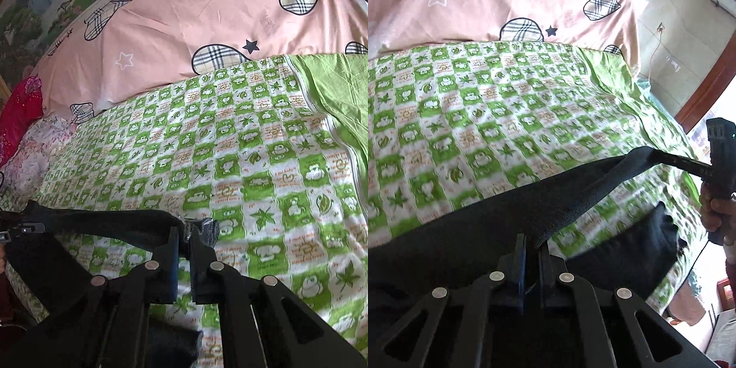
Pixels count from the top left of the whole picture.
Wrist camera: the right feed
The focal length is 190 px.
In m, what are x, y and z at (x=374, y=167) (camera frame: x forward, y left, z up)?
(0.155, 0.223, 0.024)

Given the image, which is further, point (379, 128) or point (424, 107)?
point (424, 107)

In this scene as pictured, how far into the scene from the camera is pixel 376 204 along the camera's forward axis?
0.465ft

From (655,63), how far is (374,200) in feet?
6.231

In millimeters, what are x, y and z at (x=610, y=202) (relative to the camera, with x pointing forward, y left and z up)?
(280, -91, -29)

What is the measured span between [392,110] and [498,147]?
19.6cm

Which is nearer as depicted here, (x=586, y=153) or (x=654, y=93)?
(x=586, y=153)

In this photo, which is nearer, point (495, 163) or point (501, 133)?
point (495, 163)

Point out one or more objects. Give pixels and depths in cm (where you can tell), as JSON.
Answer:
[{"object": "green checked bedsheet", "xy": [445, 125], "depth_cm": 23.8}, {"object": "black pants", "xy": [481, 231]}]

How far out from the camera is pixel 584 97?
0.434 metres

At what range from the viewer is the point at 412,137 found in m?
0.203

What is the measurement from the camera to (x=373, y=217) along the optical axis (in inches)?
5.27

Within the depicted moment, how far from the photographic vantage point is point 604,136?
37.6 centimetres

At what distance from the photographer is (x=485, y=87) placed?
31.9 cm

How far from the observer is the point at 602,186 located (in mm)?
201

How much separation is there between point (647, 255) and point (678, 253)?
3.17 inches

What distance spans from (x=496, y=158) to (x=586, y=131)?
0.665 feet

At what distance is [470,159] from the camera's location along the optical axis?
228mm
